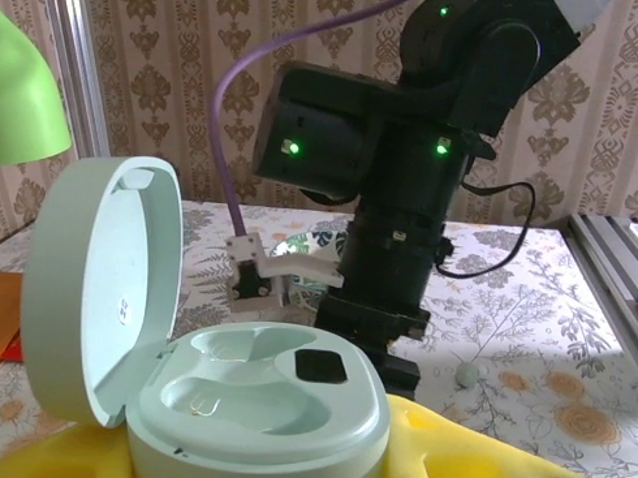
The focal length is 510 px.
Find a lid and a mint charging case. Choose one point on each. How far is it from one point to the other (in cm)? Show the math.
Lid: pixel (76, 374), depth ≈ 6.6 cm
Mint charging case: pixel (258, 421), depth ≈ 7.0 cm
Offset across the image ≈ 2.5 cm
Depth offset = 7.0 - 6.6 = 0.4 cm
Total distance = √(offset across the image² + depth offset²) = √(2.5² + 0.4²) = 2.5 cm
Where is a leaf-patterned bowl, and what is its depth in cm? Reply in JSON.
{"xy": [324, 244], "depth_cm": 54.0}
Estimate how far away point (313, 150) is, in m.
0.280
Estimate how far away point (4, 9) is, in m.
0.665
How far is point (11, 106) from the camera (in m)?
0.380
